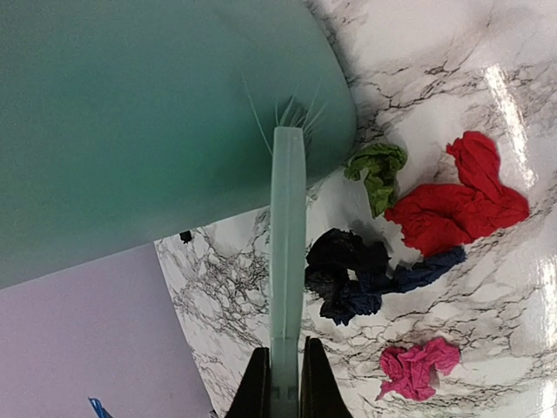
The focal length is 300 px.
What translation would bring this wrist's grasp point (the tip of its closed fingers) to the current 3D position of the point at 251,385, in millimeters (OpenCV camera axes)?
(-6, -5, -24)

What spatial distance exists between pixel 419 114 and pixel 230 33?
130 mm

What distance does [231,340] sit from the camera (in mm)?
460

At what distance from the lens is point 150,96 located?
0.105 m

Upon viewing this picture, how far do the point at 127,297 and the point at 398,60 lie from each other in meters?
0.735

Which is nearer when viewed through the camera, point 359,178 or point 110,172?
point 110,172

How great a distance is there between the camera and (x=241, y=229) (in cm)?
36.8

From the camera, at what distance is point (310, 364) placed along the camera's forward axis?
74mm

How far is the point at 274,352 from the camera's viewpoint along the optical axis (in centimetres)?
7.9

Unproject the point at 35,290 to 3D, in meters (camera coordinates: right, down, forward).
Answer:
(-0.553, 0.196, 0.534)

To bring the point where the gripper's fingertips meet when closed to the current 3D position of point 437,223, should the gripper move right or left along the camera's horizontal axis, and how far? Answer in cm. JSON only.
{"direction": "right", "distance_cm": 10.6}

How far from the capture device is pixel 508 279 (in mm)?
146

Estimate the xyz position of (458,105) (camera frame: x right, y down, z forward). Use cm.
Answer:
(11.7, -6.3, 15.6)

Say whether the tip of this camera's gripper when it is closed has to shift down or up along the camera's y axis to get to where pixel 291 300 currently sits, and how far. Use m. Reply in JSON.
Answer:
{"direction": "up", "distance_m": 0.026}

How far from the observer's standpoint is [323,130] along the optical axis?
18.1cm

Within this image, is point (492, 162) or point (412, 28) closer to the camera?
point (492, 162)

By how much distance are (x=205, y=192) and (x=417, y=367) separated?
0.643 feet

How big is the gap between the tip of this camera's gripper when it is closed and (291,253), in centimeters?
4.2

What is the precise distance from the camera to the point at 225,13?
13.5cm

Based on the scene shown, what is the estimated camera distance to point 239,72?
0.439 feet

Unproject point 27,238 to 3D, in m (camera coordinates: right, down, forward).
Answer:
(-0.095, 0.012, 0.090)

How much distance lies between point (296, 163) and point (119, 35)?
87 mm

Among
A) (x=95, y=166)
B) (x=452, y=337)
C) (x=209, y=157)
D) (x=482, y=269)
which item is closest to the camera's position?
(x=95, y=166)

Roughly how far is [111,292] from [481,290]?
2.413ft

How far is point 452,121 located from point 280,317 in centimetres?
16.2

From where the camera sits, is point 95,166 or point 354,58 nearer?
point 95,166

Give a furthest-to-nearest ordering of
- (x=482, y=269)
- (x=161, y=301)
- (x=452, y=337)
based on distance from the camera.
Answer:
(x=161, y=301), (x=452, y=337), (x=482, y=269)
